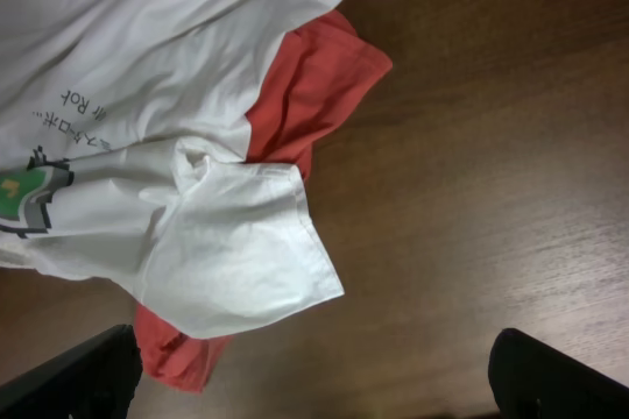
51cm forward along the gripper axis — would that still leave it short of the white cloth at (112, 85)?
no
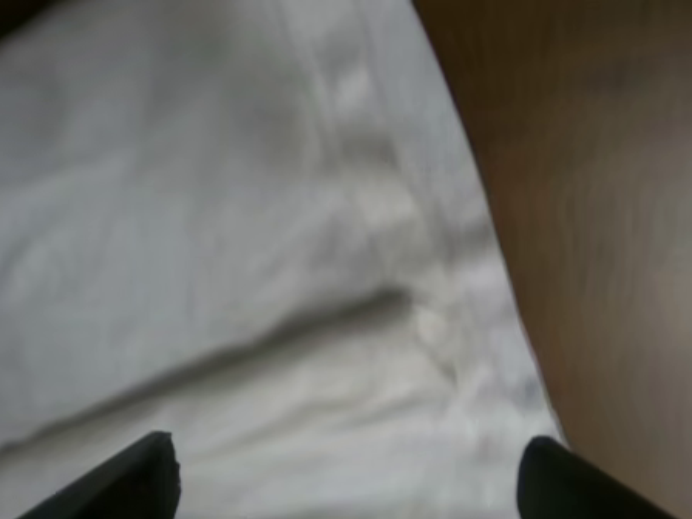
7cm forward along the gripper axis — would that still leave it short of the white cloth at (178, 183)?
yes
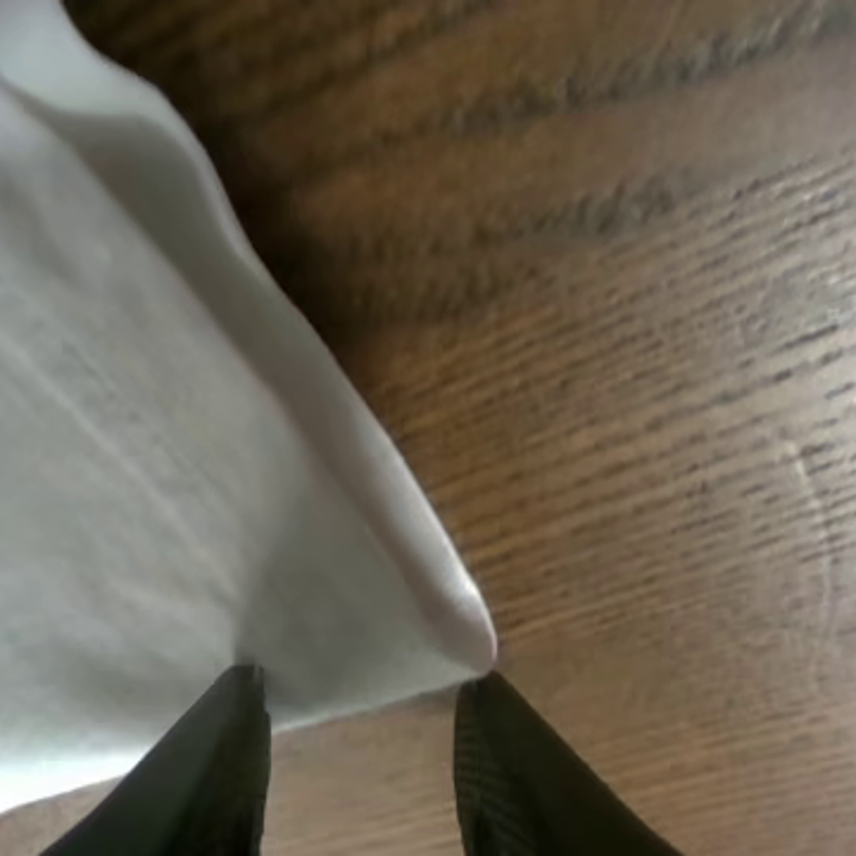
2cm forward along the gripper axis — would that still leave it short of the white cloth at (10, 486)?
no
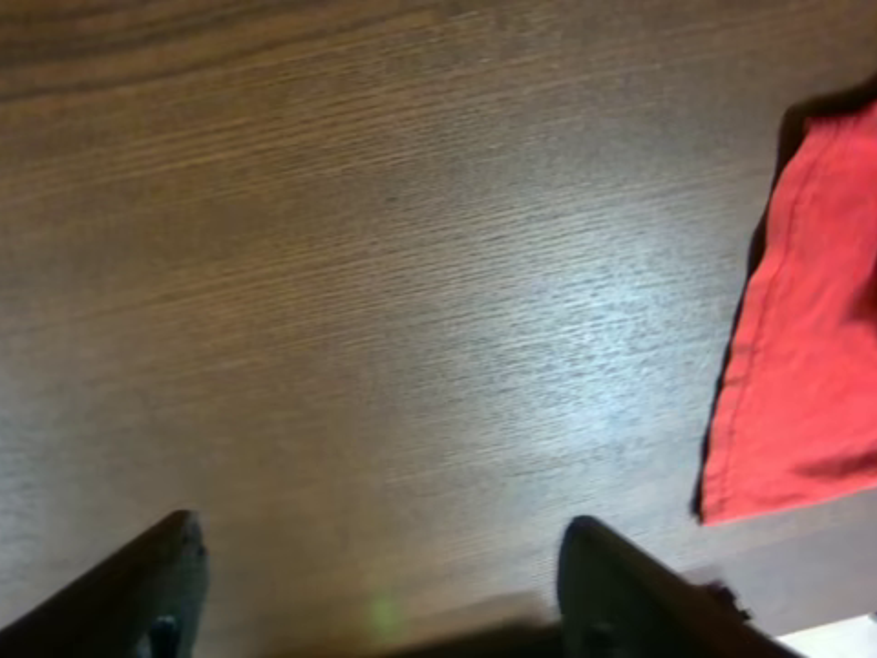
8cm forward along the gripper axis — would that still leave it short of the red garment at (843, 412)?
yes
